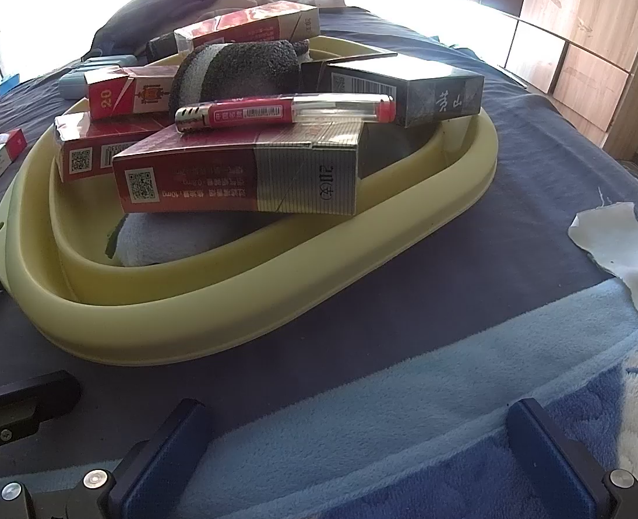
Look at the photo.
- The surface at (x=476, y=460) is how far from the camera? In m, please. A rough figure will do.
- 0.08 m
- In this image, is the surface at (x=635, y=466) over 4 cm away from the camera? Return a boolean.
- True
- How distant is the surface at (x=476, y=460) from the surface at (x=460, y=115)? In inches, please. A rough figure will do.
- 5 in
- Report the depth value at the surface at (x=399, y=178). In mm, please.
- 120 mm
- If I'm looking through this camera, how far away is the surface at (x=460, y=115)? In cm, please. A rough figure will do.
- 14 cm
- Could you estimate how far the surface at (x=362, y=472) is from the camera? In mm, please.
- 84 mm
